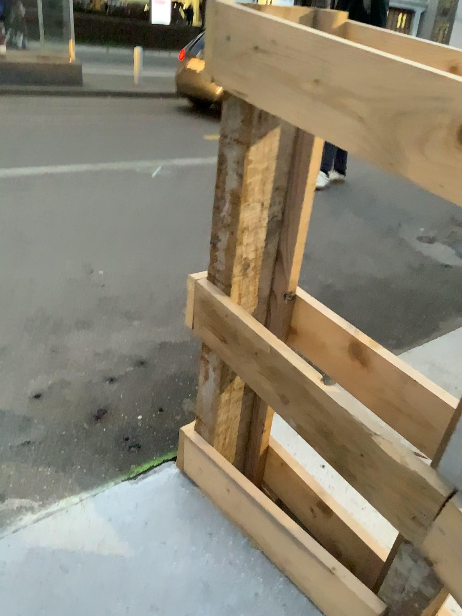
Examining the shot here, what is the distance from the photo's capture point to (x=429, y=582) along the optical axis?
33.2 inches

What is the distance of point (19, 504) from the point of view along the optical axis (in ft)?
4.13

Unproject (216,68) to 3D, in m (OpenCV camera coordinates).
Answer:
(-0.02, -0.41, 0.89)

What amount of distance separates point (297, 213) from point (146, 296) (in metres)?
1.46

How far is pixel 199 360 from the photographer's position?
1.20 meters

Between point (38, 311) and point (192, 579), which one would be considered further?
point (38, 311)

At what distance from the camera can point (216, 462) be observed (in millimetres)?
1232

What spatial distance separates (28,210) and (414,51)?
3.12 metres

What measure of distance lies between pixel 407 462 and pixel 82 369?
128 cm

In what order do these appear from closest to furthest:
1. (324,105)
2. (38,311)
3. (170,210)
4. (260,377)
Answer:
(324,105), (260,377), (38,311), (170,210)

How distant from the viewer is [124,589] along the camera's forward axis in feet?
3.49

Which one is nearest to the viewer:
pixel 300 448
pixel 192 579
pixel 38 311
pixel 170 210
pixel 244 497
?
pixel 192 579

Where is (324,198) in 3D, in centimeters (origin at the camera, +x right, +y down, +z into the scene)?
(73, -85, 401)

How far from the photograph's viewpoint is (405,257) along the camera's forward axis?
310 centimetres

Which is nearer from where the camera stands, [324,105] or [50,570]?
[324,105]

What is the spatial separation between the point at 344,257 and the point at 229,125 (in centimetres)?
218

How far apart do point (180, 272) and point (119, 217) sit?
91cm

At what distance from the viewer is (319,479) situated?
1.43 m

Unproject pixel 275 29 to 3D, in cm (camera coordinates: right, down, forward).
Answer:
(7, -42, 77)

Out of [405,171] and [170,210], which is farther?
[170,210]

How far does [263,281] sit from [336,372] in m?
0.25

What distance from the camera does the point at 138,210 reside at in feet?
11.6

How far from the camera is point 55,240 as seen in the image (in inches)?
116
